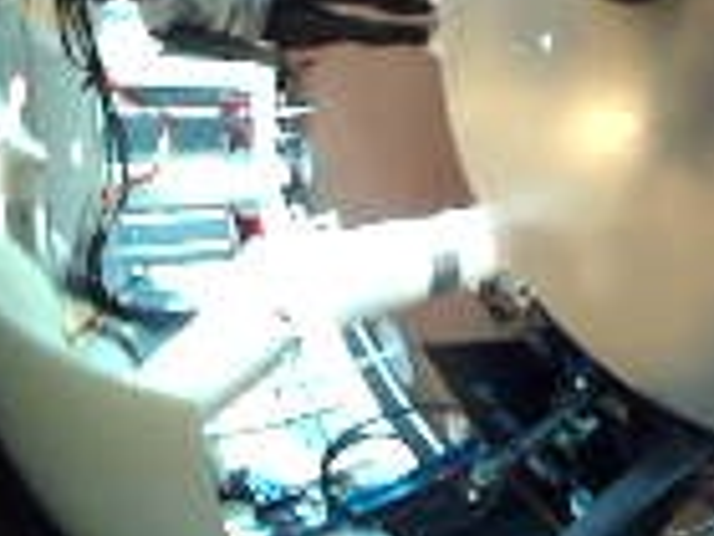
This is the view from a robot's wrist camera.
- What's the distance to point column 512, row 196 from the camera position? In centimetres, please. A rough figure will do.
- 41 centimetres
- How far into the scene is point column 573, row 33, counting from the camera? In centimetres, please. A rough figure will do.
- 26 centimetres
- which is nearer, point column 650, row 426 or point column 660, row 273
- Point column 660, row 273
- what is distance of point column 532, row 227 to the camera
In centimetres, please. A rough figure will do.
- 39 centimetres
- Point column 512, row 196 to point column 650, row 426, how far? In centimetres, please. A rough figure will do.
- 33 centimetres
